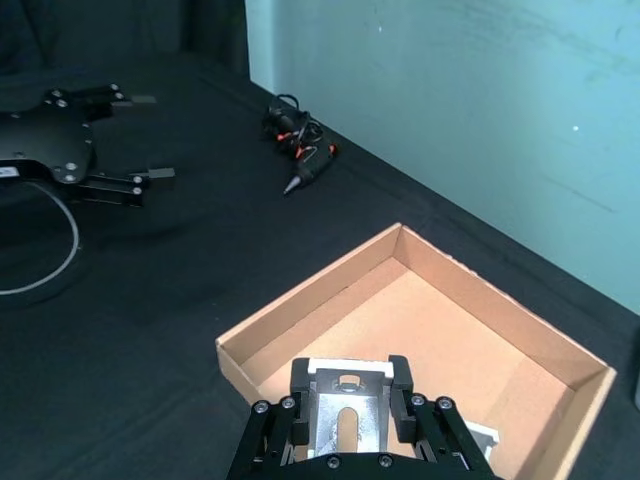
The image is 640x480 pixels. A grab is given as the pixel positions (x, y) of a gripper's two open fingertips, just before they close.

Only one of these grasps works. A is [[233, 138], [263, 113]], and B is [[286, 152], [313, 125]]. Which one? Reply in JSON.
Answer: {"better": "B", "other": "slips"}

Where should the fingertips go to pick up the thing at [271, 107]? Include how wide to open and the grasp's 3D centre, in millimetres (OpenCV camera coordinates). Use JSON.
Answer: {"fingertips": [[272, 140], [330, 134]], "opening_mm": 80, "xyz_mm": [-22, -131, 500]}

